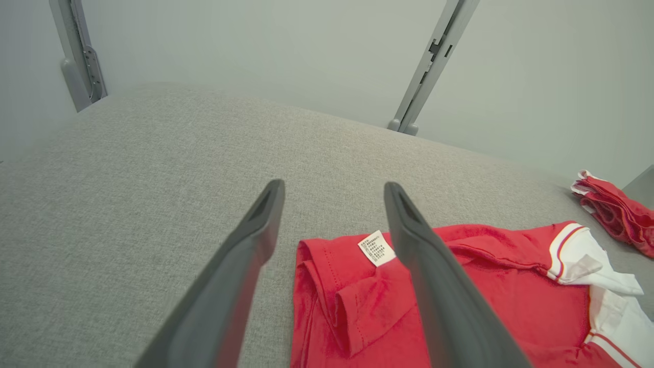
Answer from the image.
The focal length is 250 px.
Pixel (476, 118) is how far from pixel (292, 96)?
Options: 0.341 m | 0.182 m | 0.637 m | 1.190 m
0.637 m
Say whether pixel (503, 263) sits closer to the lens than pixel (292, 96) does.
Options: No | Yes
Yes
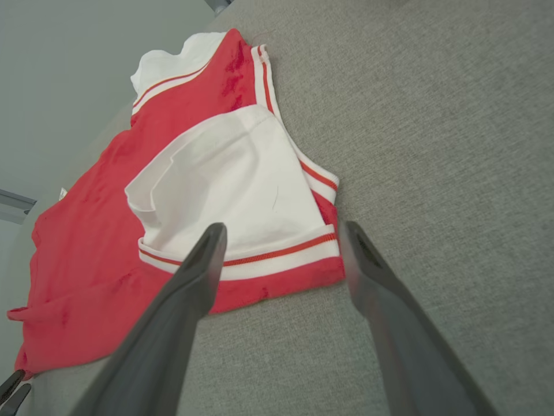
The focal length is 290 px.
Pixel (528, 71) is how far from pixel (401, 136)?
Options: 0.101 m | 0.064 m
0.064 m
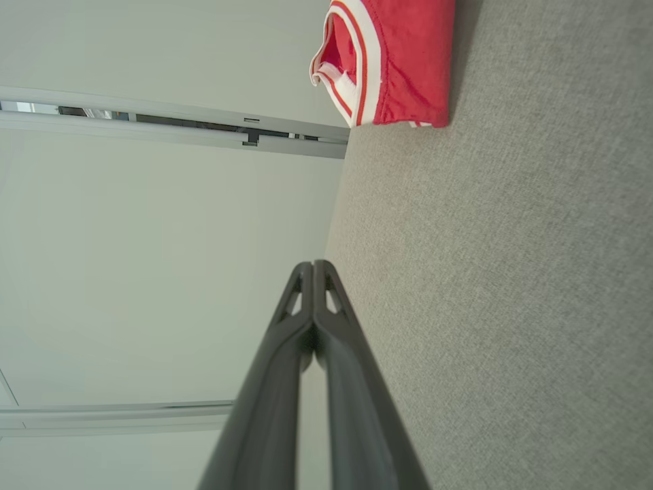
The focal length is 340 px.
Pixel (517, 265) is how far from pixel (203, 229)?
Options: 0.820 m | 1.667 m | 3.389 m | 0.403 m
0.820 m
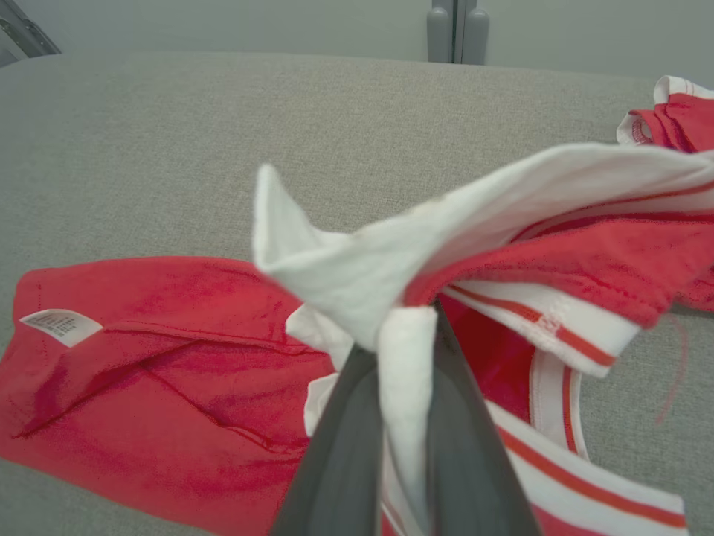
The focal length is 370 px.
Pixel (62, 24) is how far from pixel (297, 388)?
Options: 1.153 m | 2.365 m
1.153 m
